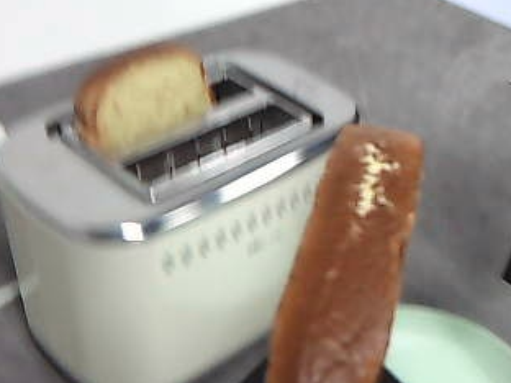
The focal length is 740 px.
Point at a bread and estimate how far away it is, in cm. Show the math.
Pixel: (338, 351)
Edge pixels: (269, 360), (379, 377)
Span in the image = sqrt((379 - 269)^2 + (377 - 360)^2) = 111 px
Actual span ≈ 1.6 cm
Depth = focal length * actual span / span in the image = 740 * 1.6 / 111 = 10.7 cm
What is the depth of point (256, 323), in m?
0.566
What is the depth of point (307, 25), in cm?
106.5
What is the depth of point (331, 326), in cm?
10.3
